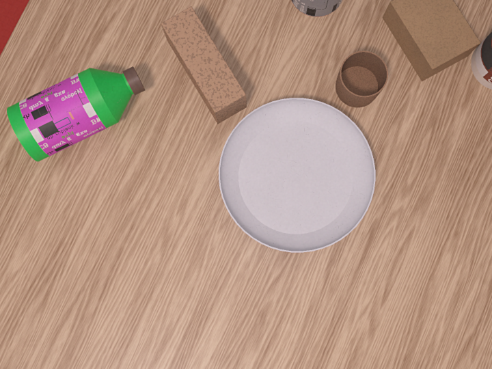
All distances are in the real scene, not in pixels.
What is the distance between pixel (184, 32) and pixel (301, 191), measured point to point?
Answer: 9 in
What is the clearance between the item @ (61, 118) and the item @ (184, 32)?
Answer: 2 in
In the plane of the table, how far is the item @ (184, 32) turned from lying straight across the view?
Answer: 59 degrees
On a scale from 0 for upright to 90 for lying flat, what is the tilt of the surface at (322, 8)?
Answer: 0 degrees
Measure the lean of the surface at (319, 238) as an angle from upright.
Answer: 53 degrees
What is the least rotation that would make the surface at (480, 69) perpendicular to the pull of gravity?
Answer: 90 degrees
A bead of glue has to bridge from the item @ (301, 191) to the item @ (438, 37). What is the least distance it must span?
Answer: 4 in
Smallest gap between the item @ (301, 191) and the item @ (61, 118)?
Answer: 4 in
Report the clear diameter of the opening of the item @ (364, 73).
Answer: 2 in
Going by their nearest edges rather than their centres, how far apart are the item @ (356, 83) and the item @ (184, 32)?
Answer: 4 in
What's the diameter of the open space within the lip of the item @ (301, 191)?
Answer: 7 in
